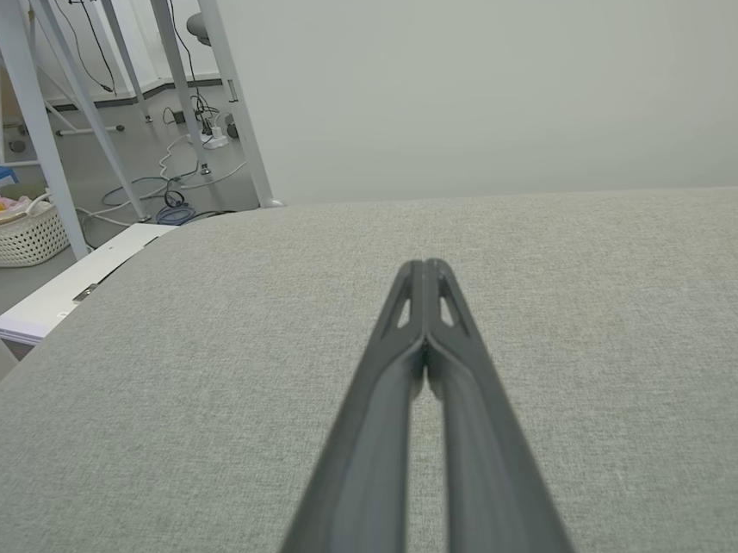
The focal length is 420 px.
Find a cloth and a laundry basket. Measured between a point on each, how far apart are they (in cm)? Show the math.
Cloth: at (720, 322), depth ≈ 27.1 cm
Laundry basket: at (19, 243), depth ≈ 110.1 cm
Difference across the image ≈ 126.3 cm
Depth difference = 110.1 − 27.1 = 83.0 cm
Straight-line distance = √(difference across the image² + depth difference²) = √(126.3² + 83.0²) = 151.1 cm
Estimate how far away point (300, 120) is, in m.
0.683
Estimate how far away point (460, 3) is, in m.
0.564
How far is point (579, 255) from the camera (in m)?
0.345
